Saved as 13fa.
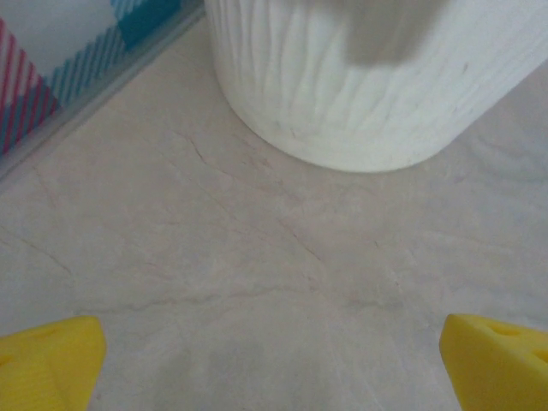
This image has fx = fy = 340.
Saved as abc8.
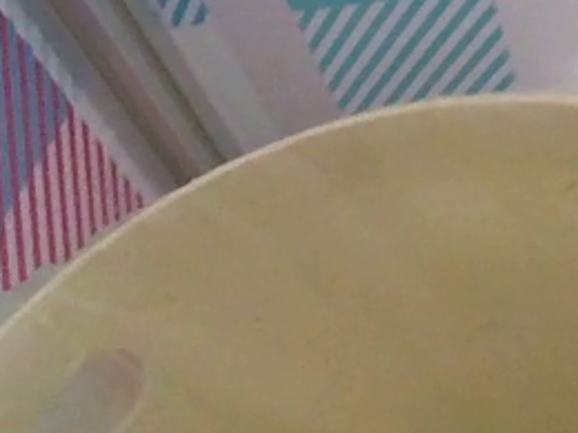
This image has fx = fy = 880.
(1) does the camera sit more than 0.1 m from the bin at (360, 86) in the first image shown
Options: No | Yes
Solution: Yes
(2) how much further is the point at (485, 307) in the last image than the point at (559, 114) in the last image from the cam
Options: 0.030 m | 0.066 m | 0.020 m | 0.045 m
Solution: 0.066 m
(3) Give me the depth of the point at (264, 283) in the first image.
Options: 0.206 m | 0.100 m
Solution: 0.206 m
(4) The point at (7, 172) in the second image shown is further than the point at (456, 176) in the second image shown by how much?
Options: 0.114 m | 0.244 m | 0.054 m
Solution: 0.114 m
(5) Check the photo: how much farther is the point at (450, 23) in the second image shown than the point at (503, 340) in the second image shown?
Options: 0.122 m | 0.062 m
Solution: 0.062 m
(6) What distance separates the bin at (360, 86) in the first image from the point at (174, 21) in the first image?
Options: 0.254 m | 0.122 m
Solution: 0.254 m
